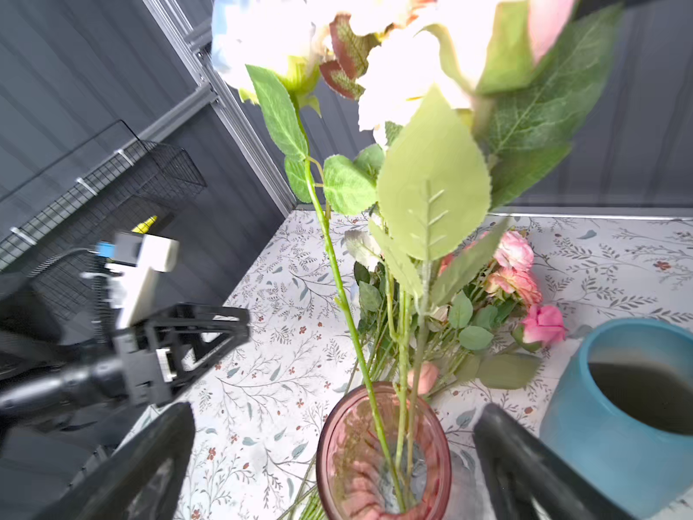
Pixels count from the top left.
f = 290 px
The camera is separated from pixel 257,36 by 15.7 centimeters.
Pixel 481,326 lies at a distance from pixel 217,178 of about 73.6 centimeters.
Of pixel 217,178 and pixel 481,326, the camera is closer to pixel 481,326.
The estimated depth of pixel 587,375 from the camera is 19.1 centimeters.
The distance separating pixel 539,436 and pixel 257,36 is roughly 44.2 centimeters.
Along the camera's viewing axis, pixel 22,468 is 54.3 centimeters out.
The Euclidean distance from pixel 168,261 to pixel 587,375 measures 34.6 centimeters.
